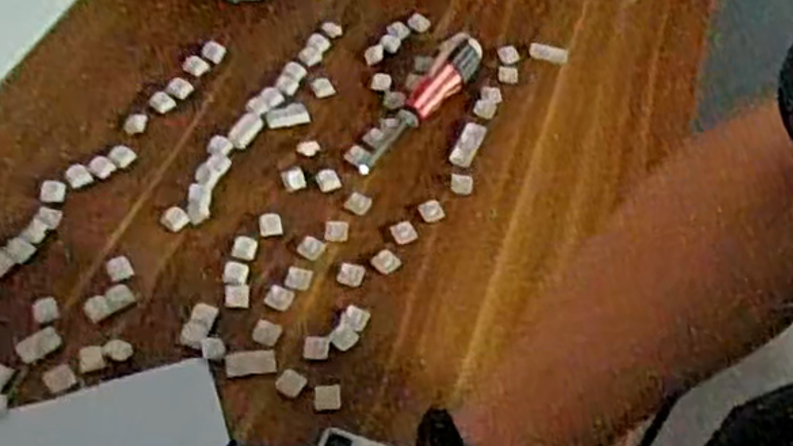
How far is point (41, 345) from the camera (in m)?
0.701
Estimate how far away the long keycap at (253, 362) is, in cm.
71.0
